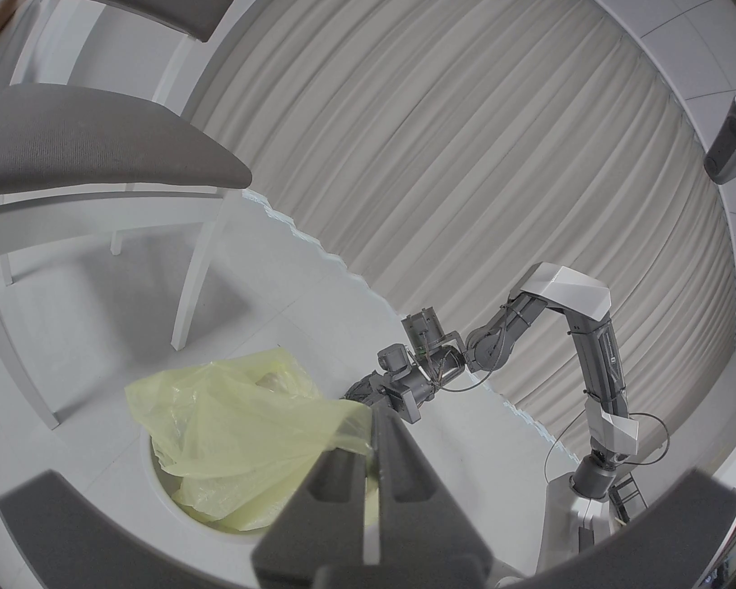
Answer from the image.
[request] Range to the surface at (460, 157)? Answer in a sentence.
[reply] The surface at (460, 157) sits about 1.07 m away.
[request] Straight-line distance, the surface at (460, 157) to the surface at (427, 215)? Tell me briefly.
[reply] Roughly 0.36 m in a straight line.
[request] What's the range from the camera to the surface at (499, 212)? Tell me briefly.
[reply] Roughly 1.12 m from the viewpoint.
